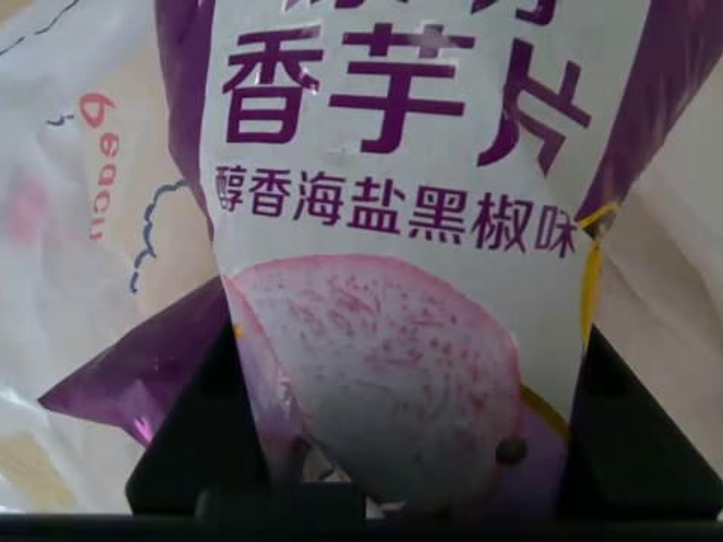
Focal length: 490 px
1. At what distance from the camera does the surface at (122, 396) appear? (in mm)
103 mm
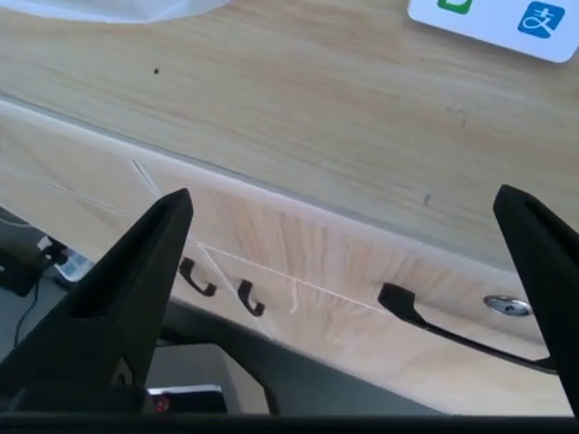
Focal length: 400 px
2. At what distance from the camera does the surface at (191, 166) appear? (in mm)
202 mm
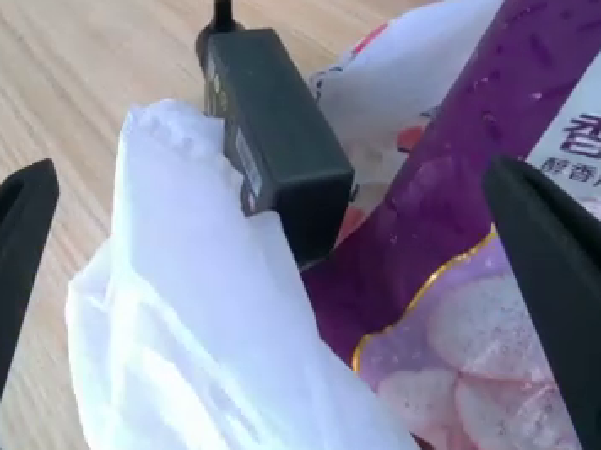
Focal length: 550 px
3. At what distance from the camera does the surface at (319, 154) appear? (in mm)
210 mm
